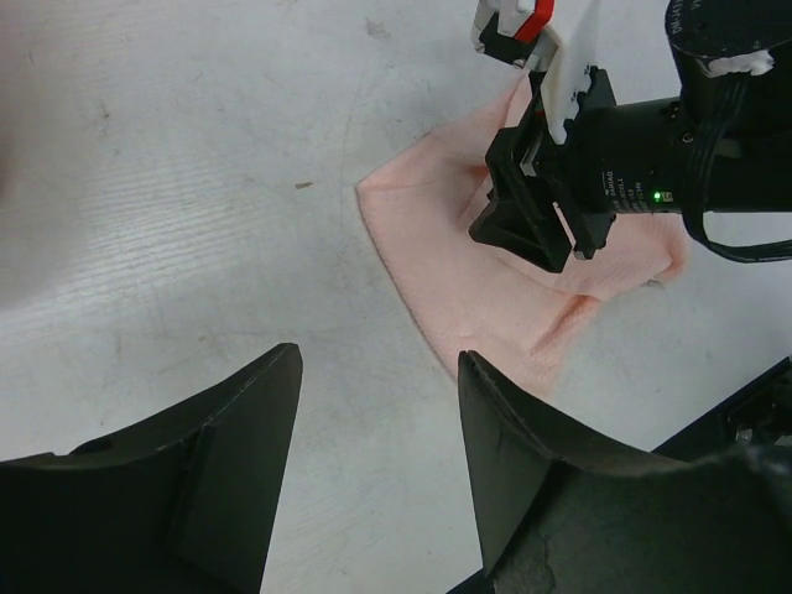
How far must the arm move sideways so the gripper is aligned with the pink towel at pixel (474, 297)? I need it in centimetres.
right 7 centimetres
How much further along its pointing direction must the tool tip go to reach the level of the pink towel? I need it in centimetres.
18 centimetres
